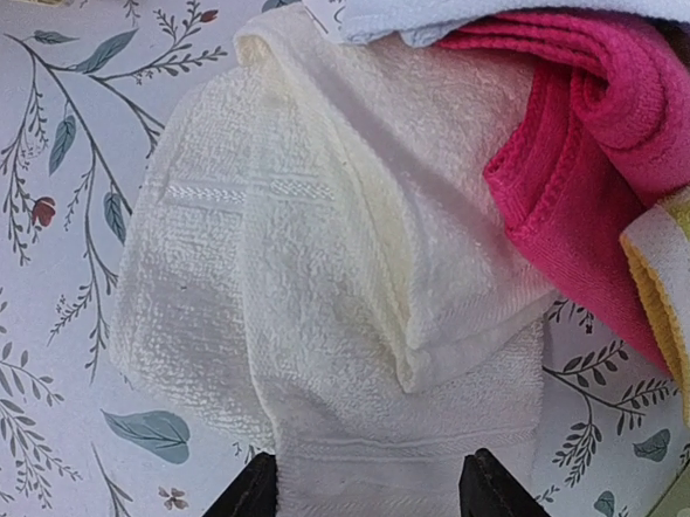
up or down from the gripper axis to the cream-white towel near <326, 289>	up
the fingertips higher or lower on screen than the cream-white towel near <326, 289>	lower
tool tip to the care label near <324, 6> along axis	0.06 m
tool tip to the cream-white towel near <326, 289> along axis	0.02 m
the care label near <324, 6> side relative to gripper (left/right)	left
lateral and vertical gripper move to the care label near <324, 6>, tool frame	0.01 m to the left; 0.11 m up
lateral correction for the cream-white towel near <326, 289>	left
